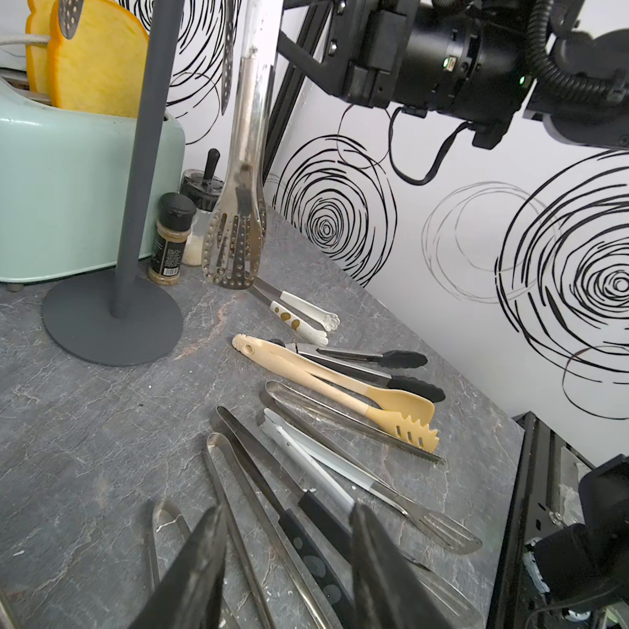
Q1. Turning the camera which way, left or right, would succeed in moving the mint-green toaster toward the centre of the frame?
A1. Left.

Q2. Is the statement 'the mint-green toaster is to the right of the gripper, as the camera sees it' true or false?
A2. False.

